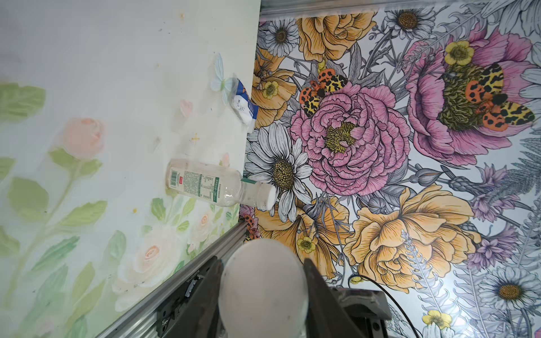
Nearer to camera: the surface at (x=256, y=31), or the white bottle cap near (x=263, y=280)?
The white bottle cap near (x=263, y=280) is in front.

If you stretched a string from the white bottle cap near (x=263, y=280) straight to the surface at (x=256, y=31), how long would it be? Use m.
approx 0.678 meters

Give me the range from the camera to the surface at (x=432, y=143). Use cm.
About 53.3 centimeters from the camera.

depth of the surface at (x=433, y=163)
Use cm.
It's 53.6 centimeters away.

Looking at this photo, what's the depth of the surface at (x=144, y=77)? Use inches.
The surface at (x=144, y=77) sits about 11.6 inches away.

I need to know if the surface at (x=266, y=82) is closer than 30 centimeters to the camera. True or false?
false

